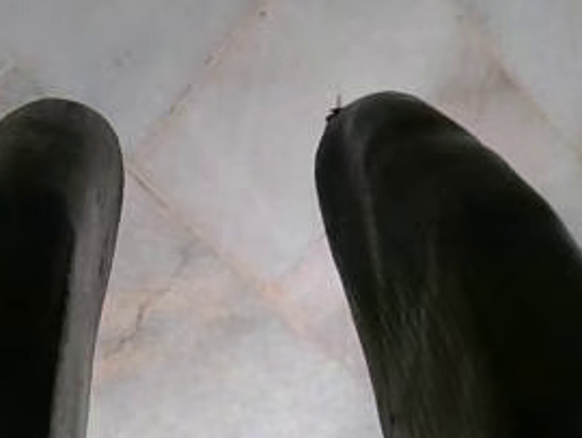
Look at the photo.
Operator: What's the 3D distance the point at <391, 3> to the point at <128, 7> in centimeters?
Robot: 19.2cm
Operator: What's the 3D distance the point at <419, 83> to the point at <453, 1> in centimeters?
Robot: 6.4cm
Operator: What's the 3D distance the point at <248, 154> to the point at <154, 203> in centimeters?
Robot: 7.8cm
Operator: How far off is the point at <419, 83> from whoever took this picture in centimeters?
Robot: 65.9cm
